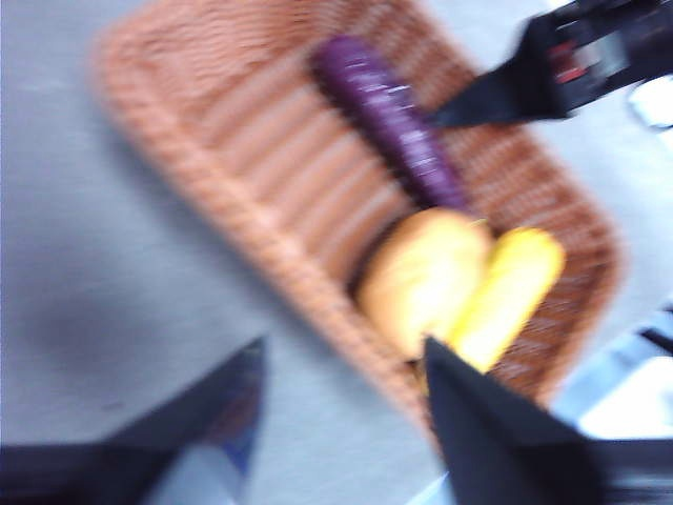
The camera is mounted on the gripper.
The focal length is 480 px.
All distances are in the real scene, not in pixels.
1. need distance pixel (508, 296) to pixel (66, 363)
28.7 cm
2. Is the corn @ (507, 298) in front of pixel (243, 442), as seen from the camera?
no
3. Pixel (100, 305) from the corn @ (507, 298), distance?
27.3 cm
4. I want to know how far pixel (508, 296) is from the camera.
31.6 cm
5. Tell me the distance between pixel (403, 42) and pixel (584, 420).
33.8 cm
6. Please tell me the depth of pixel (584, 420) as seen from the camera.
40.5 cm
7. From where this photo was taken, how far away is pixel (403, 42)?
33.7 cm
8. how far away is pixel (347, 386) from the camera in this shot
35.9 cm
